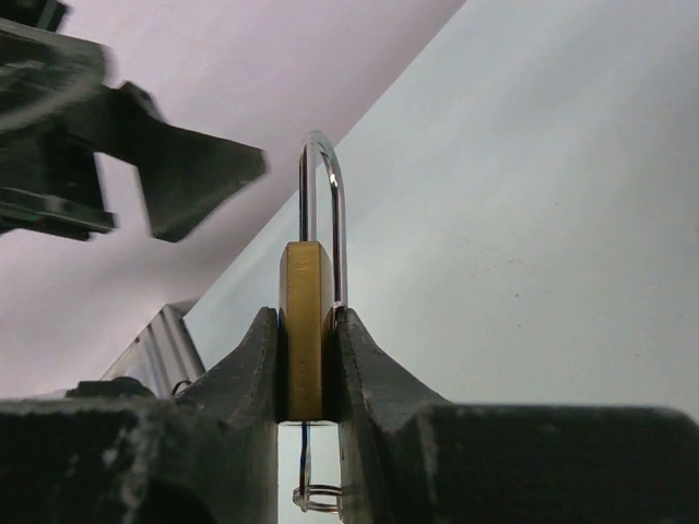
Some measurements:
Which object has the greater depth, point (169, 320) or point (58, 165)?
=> The farther one is point (169, 320).
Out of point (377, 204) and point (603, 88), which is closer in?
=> Point (603, 88) is nearer the lens.
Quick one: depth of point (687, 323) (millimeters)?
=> Depth: 315mm.
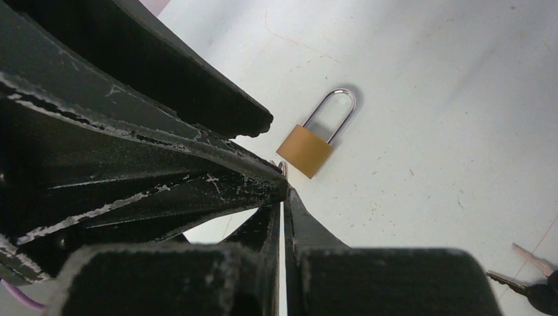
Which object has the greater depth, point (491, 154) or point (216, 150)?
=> The farther one is point (491, 154).
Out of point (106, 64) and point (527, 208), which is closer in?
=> Point (106, 64) is nearer the lens.
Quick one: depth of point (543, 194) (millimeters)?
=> Depth: 254mm.
